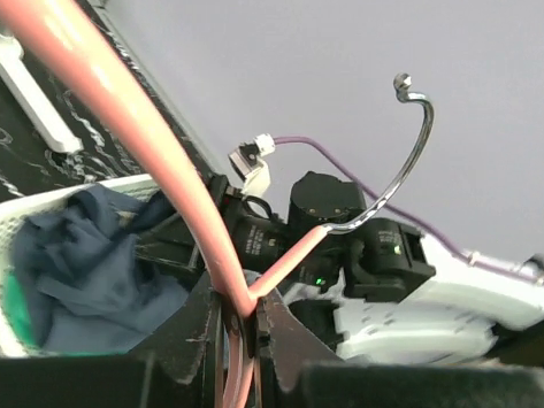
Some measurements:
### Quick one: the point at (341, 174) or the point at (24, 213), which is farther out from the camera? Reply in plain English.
Farther: the point at (341, 174)

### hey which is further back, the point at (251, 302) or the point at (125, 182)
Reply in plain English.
The point at (125, 182) lies farther out.

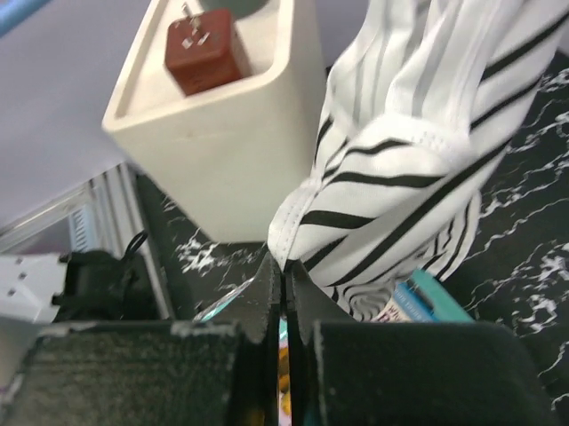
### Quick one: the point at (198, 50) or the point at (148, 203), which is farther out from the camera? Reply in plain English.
Farther: the point at (148, 203)

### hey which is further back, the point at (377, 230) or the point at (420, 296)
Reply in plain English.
The point at (420, 296) lies farther out.

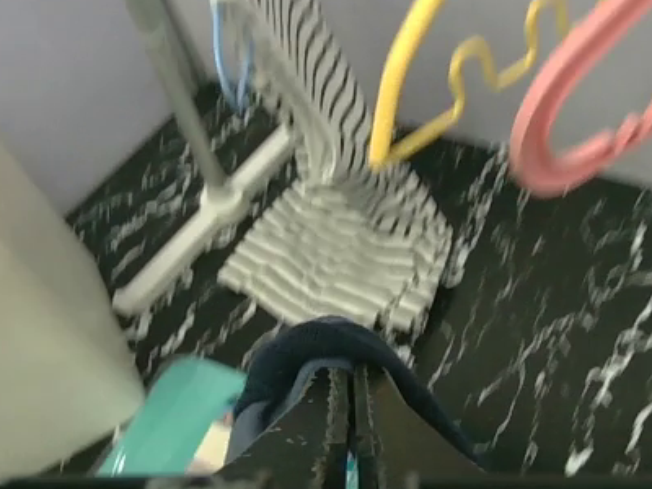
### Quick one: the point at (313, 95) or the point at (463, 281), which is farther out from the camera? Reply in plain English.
Farther: the point at (463, 281)

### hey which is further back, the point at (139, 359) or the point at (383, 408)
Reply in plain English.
The point at (139, 359) lies farther out.

